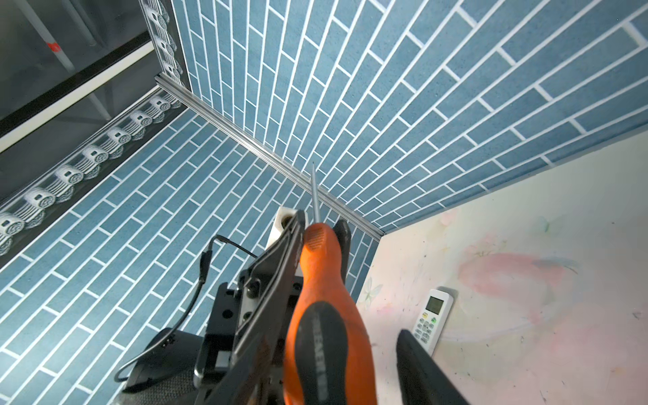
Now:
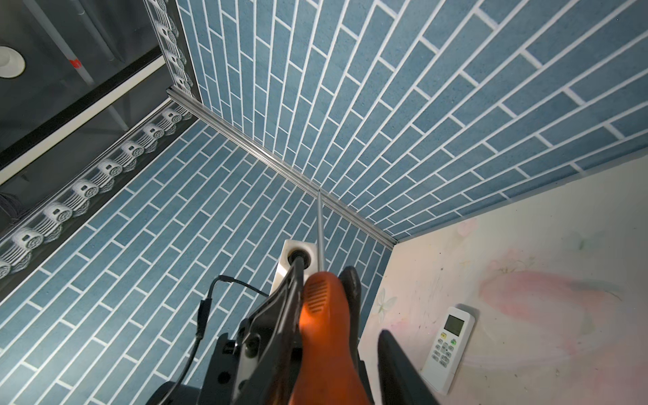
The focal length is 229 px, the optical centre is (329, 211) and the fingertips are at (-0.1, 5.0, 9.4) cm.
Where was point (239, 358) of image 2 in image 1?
[241, 299]
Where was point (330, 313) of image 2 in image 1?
[327, 250]
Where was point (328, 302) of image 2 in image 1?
[325, 242]
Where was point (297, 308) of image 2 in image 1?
[299, 248]
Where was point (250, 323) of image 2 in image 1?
[250, 271]
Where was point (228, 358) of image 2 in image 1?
[230, 299]
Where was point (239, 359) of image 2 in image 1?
[242, 299]
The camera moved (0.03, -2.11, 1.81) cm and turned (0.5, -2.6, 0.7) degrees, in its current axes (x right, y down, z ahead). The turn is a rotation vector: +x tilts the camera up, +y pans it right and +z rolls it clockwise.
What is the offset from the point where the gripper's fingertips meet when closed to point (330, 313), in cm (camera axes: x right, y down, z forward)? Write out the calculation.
In image 1: (327, 250)
Lens distortion: small
With the camera's turn undone = (327, 250) rotated by (-0.5, 2.6, -0.7) degrees = (338, 252)
Parallax in y = 252 - 313 = -61 px
Pixels from centre = 252 - 211 = 41 px
Depth = (focal length * move down - pixels from centre * move ahead) / parallax = (229 * (-2.11) - 41 * 1.81) / (-61) = (-483.19 - 74.21) / (-61) = -557.4 / (-61) = 9.1 cm
Right of the camera ~ 0.1 cm
Down from the camera ~ 3.8 cm
From the fingertips = (right, down, depth) - fingertips = (0.1, 3.8, 9.1) - (-0.1, 5.0, 9.4) = (0.2, -1.2, -0.3) cm
Between the fingers? maybe
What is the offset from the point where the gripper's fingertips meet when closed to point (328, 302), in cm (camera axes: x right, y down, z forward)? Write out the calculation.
In image 1: (325, 242)
Lens distortion: small
With the camera's turn undone = (325, 242) rotated by (-0.5, 2.6, -0.7) degrees = (336, 244)
Parallax in y = 244 - 302 = -58 px
Pixels from centre = 244 - 211 = 33 px
Depth = (focal length * move down - pixels from centre * move ahead) / parallax = (229 * (-2.11) - 33 * 1.81) / (-58) = (-483.19 - 59.73) / (-58) = -542.92 / (-58) = 9.4 cm
Right of the camera ~ 0.0 cm
Down from the camera ~ 3.5 cm
From the fingertips = (right, down, depth) - fingertips = (0.0, 3.5, 9.4) - (-0.1, 5.0, 9.4) = (0.1, -1.5, 0.0) cm
Between the fingers? maybe
